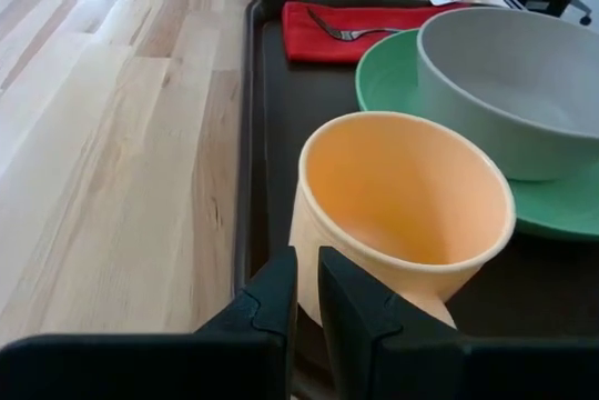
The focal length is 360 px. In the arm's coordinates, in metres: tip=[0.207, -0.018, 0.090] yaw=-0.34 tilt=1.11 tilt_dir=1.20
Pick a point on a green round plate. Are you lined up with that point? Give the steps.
Green round plate: pixel (572, 209)
Going straight down, the gripper lands at: (290, 374)
Offset right in the image: about 0.198 m
Offset up in the image: about 0.104 m
Image right, in the arm's axes = (cos(yaw), sin(yaw)) = (cos(-0.34), sin(-0.34)) = (0.943, -0.333)
Image up, in the arm's axes = (-sin(yaw), cos(yaw)) = (0.333, 0.943)
Move = offset right * image right + offset up * image up = 0.198 * (0.943, -0.333) + 0.104 * (0.333, 0.943) = (0.221, 0.032) m
New position = tip + move = (0.207, -0.018) + (0.221, 0.032) = (0.428, 0.014) m
Distance to move = sqrt(0.221^2 + 0.032^2) = 0.223 m
Lined up (within 0.02 m)? 0.223 >= 0.02, so no
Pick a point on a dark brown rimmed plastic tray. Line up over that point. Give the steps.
Dark brown rimmed plastic tray: pixel (550, 290)
Going straight down, the gripper lands at: (290, 374)
Offset right in the image: about 0.162 m
Offset up in the image: about 0.050 m
Image right, in the arm's axes = (cos(yaw), sin(yaw)) = (cos(-0.34), sin(-0.34)) = (0.943, -0.333)
Image up, in the arm's axes = (-sin(yaw), cos(yaw)) = (0.333, 0.943)
Move = offset right * image right + offset up * image up = 0.162 * (0.943, -0.333) + 0.050 * (0.333, 0.943) = (0.169, -0.007) m
New position = tip + move = (0.207, -0.018) + (0.169, -0.007) = (0.376, -0.025) m
Distance to move = sqrt(0.169^2 + (-0.007)^2) = 0.169 m
Lined up already (within 0.02 m)? 0.169 >= 0.02, so no
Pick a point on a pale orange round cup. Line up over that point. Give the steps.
Pale orange round cup: pixel (405, 203)
Going straight down, the gripper lands at: (290, 374)
Offset right in the image: about 0.060 m
Offset up in the image: about 0.071 m
Image right, in the arm's axes = (cos(yaw), sin(yaw)) = (cos(-0.34), sin(-0.34)) = (0.943, -0.333)
Image up, in the arm's axes = (-sin(yaw), cos(yaw)) = (0.333, 0.943)
Move = offset right * image right + offset up * image up = 0.060 * (0.943, -0.333) + 0.071 * (0.333, 0.943) = (0.080, 0.047) m
New position = tip + move = (0.207, -0.018) + (0.080, 0.047) = (0.287, 0.029) m
Distance to move = sqrt(0.080^2 + 0.047^2) = 0.093 m
Lined up already (within 0.02 m)? 0.093 >= 0.02, so no
